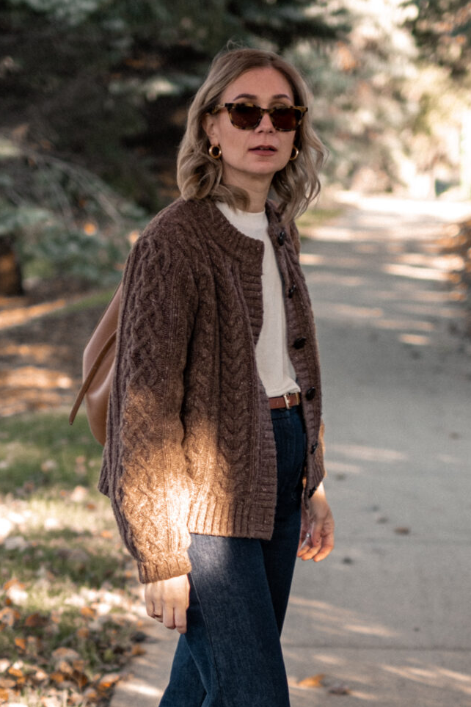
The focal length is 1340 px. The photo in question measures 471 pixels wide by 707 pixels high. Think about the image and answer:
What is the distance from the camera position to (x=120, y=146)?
47.0ft

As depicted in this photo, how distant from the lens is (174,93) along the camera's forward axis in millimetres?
14016

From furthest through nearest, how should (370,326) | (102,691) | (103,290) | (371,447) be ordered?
1. (103,290)
2. (370,326)
3. (371,447)
4. (102,691)

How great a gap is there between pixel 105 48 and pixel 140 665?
8776 millimetres

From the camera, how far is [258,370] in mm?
3130

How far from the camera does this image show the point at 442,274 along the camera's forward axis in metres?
21.3

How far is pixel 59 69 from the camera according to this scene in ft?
43.4

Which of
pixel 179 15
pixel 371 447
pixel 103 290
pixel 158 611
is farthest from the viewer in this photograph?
pixel 103 290

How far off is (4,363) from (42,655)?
8.45 m

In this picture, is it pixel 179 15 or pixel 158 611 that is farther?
pixel 179 15

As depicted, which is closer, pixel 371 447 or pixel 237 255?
pixel 237 255

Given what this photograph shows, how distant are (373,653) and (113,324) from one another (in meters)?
2.92

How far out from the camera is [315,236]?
88.9 feet

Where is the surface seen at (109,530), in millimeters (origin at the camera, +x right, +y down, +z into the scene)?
(-679, 955, 7183)

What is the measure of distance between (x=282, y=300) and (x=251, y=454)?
0.42 m

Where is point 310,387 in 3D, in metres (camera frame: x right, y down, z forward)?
(0.18, 0.08, 3.27)

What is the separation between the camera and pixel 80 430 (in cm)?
983

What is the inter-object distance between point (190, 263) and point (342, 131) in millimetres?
35303

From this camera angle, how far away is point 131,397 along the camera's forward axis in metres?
2.94

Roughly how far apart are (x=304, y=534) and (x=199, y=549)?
0.57m

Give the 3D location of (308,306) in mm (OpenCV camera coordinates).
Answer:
(180, -114, 3309)

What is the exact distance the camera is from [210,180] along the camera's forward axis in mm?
3175

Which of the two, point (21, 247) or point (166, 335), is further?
point (21, 247)
